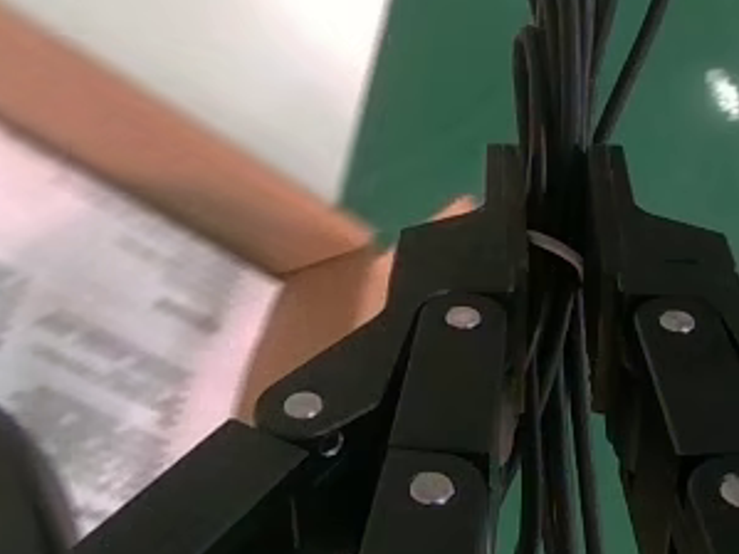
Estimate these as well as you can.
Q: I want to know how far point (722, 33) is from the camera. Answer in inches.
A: Measured from the camera, point (722, 33) is 92.6 in away.
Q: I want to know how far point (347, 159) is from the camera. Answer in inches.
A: Measured from the camera, point (347, 159) is 16.3 in away.
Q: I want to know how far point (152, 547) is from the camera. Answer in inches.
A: Measured from the camera, point (152, 547) is 3.5 in away.
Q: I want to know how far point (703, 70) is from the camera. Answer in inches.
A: Measured from the camera, point (703, 70) is 89.4 in away.
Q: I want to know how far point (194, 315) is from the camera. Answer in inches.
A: Measured from the camera, point (194, 315) is 14.2 in away.
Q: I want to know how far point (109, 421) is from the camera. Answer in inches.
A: Measured from the camera, point (109, 421) is 13.3 in away.
